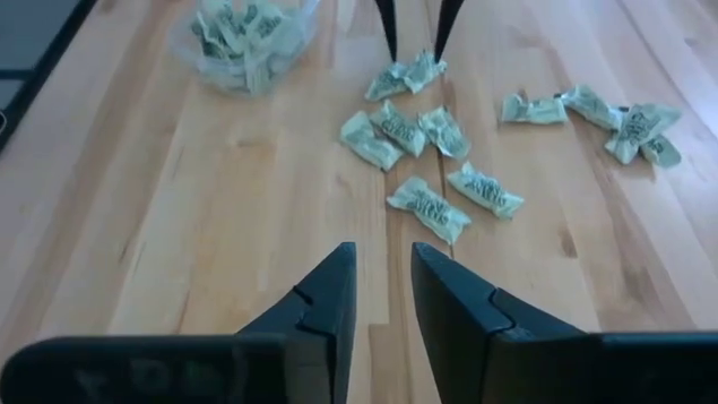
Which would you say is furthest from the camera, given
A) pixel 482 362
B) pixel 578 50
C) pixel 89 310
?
pixel 578 50

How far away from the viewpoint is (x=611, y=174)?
285mm

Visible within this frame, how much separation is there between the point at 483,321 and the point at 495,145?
260mm

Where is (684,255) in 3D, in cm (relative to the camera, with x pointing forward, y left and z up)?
(25.1, -22.2, -3.6)

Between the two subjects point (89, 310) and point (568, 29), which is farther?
point (568, 29)

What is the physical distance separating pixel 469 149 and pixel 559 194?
7.4 cm

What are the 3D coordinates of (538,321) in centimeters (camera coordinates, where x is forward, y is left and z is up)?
(6.4, -3.1, -2.1)

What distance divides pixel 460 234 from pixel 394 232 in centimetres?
4.7

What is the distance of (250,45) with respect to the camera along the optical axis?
11.76 inches

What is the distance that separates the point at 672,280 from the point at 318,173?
0.831ft

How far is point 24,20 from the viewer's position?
390 millimetres

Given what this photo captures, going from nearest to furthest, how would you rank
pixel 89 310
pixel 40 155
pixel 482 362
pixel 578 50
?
pixel 482 362 < pixel 89 310 < pixel 40 155 < pixel 578 50

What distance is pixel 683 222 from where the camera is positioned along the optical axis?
26.4 cm

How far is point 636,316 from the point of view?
23.1 centimetres

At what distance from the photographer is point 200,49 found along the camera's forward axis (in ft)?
1.013

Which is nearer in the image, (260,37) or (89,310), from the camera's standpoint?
(89,310)

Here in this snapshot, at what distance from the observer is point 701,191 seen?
10.89 inches

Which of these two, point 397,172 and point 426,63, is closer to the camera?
point 397,172

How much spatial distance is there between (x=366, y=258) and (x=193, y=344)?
22.0 cm

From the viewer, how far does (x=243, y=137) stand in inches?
12.10

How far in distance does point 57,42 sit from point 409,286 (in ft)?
1.407

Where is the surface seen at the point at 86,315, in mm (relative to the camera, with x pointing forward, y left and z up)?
(233, 175, -73)

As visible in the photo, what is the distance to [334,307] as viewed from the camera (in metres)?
0.068
